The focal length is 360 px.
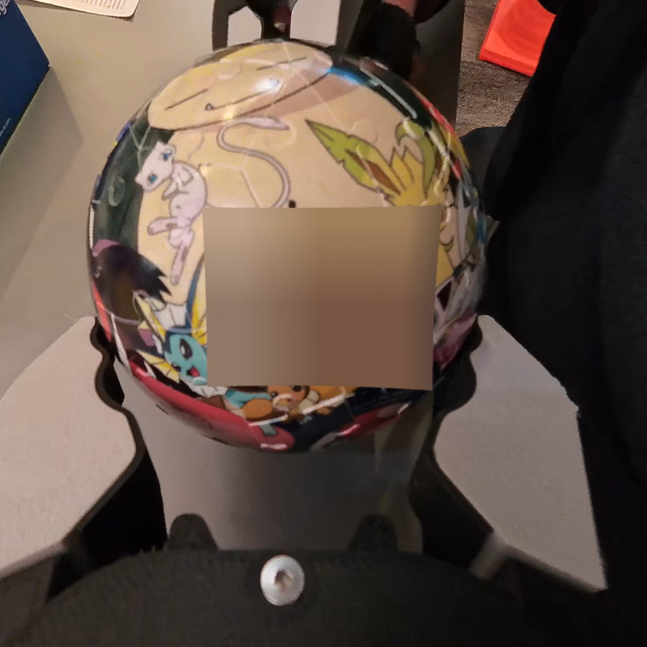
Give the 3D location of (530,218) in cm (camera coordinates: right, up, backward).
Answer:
(10.5, 5.4, -20.4)

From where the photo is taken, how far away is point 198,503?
0.540ft

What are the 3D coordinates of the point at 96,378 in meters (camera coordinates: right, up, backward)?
(-0.058, -0.014, -0.083)

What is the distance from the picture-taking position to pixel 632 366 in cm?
14.7

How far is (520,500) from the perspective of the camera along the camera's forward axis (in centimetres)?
6.6

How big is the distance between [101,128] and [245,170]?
21.7 cm

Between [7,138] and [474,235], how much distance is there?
0.273m

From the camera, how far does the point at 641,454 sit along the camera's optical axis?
0.146m

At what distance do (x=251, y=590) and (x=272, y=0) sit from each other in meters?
0.225

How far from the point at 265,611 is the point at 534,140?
0.235 meters

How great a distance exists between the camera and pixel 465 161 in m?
0.093

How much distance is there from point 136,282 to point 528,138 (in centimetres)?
21.5

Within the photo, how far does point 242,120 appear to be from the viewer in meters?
0.071

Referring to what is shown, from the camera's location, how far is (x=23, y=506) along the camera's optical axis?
5.5 cm

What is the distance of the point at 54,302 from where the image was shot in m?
0.181

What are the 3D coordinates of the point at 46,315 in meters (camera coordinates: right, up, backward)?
(-0.152, 0.004, -0.178)

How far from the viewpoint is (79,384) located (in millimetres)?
81
